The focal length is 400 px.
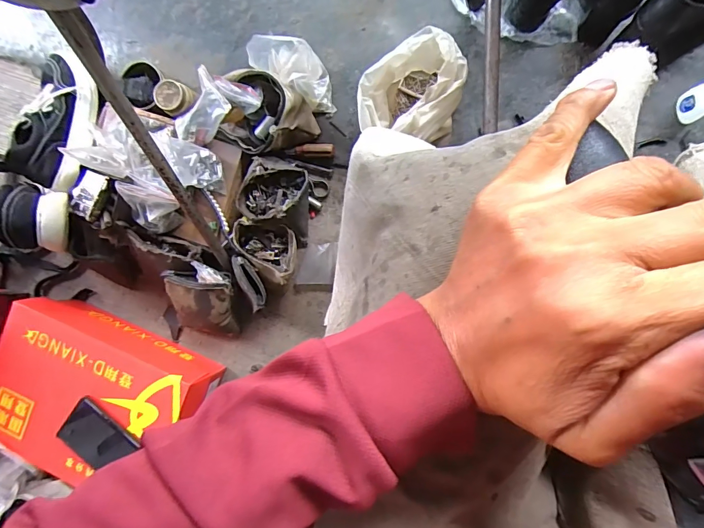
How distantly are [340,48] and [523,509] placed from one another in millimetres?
614

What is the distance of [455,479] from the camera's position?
0.22 metres

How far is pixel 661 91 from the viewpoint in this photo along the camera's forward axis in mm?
543

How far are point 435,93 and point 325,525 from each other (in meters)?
0.50

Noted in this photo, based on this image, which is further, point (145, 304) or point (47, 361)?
point (145, 304)

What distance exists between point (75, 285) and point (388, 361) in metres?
0.72

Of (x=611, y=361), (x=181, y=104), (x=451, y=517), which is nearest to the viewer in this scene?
(x=611, y=361)

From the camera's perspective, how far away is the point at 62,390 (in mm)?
577

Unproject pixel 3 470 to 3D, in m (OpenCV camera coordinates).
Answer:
(-0.505, 0.299, 0.574)

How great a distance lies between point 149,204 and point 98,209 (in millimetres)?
75

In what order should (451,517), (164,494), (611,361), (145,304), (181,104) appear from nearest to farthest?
(611,361) → (164,494) → (451,517) → (181,104) → (145,304)

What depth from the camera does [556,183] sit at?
0.16 m

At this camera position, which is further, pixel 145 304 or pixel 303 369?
pixel 145 304

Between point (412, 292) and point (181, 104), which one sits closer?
point (412, 292)

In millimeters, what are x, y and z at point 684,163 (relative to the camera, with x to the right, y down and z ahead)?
(233, -71, 278)

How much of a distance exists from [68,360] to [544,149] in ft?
2.25

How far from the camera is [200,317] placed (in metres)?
0.61

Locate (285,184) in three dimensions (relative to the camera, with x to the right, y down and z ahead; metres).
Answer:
(-0.098, -0.117, 0.585)

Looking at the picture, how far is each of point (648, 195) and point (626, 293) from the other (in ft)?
0.15

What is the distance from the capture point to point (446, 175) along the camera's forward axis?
0.23 m

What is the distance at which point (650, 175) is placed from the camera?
0.14 metres

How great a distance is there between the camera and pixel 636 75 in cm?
27.1

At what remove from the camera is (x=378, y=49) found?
1.977 ft
